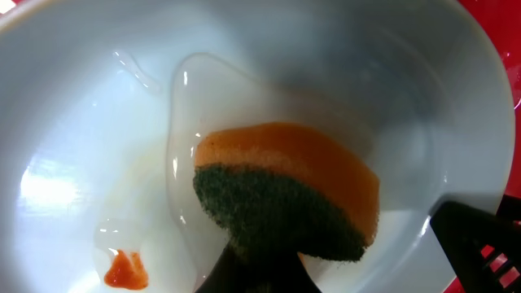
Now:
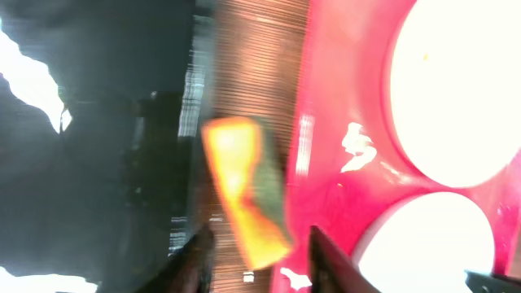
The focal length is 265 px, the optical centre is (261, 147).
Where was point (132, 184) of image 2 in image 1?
out of view
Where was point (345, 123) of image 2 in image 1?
out of view
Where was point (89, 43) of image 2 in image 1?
out of view
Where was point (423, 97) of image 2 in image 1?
out of view
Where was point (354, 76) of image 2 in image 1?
out of view
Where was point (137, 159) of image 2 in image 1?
out of view
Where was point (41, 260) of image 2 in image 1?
out of view
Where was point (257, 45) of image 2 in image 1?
out of view
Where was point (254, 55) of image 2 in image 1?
out of view
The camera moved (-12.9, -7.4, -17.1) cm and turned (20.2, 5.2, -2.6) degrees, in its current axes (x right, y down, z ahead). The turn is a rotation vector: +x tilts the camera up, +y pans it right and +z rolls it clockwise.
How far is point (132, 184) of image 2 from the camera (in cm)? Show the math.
Same point in image 1: out of view, so can't triangulate
Depth: about 16.7 cm
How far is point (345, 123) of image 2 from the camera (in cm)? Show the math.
Same point in image 1: out of view, so can't triangulate
Depth: about 21.6 cm
